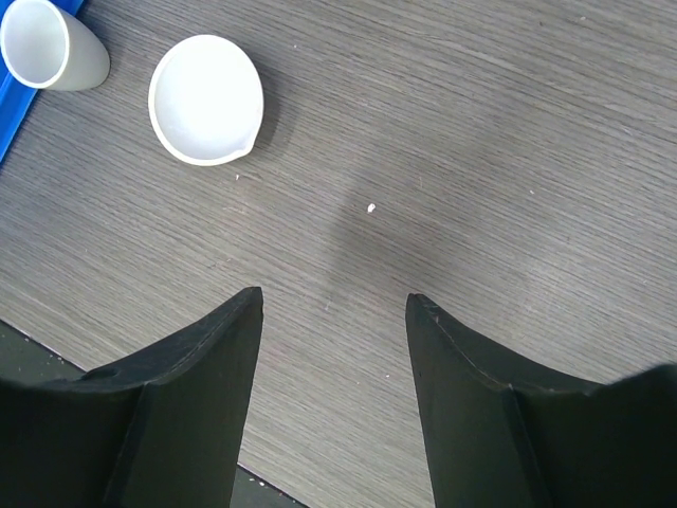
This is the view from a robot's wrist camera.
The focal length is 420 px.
Q: In a 1x2 grid whose cells are indexed by increasing x, which cell contains the small round dish at pixel (205, 94), column 0 or column 1?
A: column 0
Q: If the small round dish at pixel (205, 94) were pushed directly away from the centre of the photo, which way would it move in the image, left or right?
A: left
